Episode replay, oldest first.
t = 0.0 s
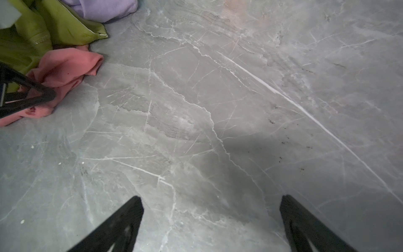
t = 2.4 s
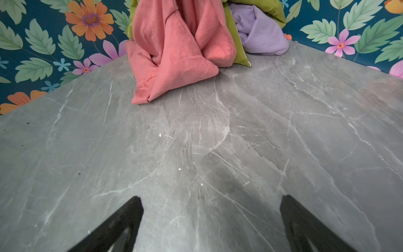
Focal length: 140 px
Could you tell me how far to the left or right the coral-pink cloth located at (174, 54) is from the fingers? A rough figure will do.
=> 6 centimeters left
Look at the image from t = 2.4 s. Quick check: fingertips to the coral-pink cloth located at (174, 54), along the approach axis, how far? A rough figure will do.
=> approx. 20 centimeters
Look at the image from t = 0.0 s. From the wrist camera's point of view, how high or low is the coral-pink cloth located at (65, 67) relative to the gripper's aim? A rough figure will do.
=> 6 centimeters up
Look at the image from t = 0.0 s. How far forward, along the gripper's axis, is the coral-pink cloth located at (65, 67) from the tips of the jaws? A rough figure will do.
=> approx. 20 centimeters
